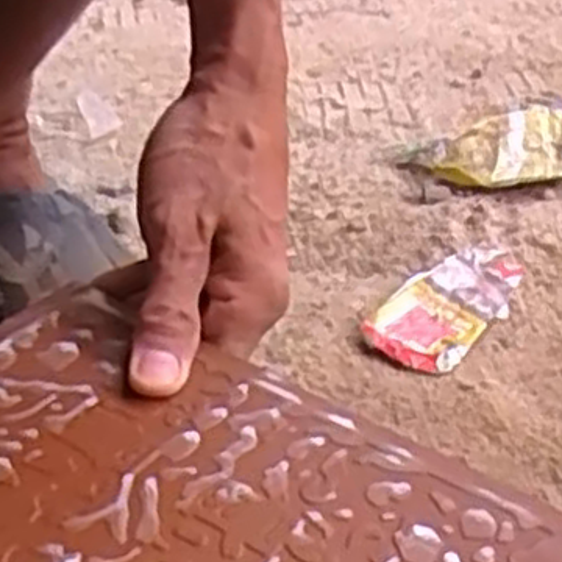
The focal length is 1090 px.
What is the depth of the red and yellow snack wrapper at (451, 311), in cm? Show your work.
Endpoints: (388, 359), (510, 252)
Physical size ≈ 8.8 cm
Size in pixels = √((510 - 388)² + (359 - 252)²) = 162 px
Depth = focal length × physical size / size in pixels = 1090 × 8.8 / 162 = 59.2 cm
